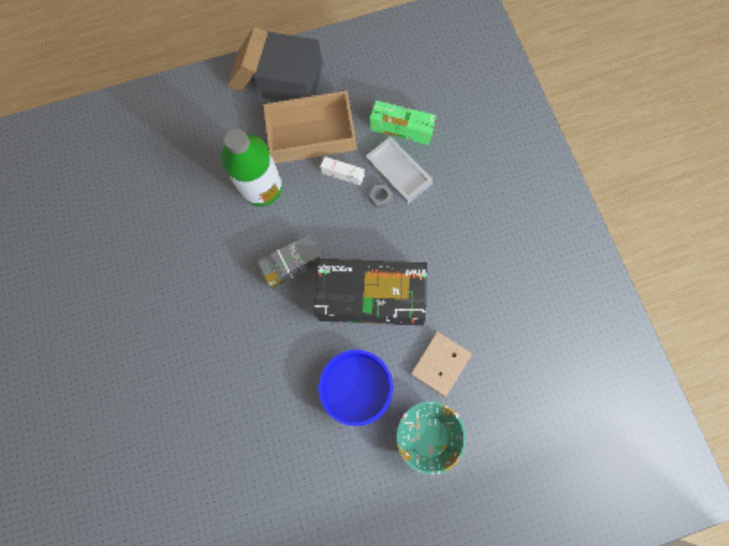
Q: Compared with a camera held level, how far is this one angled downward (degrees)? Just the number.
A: 76
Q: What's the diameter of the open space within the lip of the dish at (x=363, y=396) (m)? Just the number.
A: 0.092
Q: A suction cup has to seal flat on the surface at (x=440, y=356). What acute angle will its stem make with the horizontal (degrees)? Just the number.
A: 89
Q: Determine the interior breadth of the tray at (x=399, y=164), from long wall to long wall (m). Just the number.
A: 0.041
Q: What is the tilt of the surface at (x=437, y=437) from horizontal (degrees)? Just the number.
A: 1
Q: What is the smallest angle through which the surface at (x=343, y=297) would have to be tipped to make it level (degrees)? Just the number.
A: 0
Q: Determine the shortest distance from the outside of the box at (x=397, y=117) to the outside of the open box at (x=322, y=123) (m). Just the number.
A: 0.028
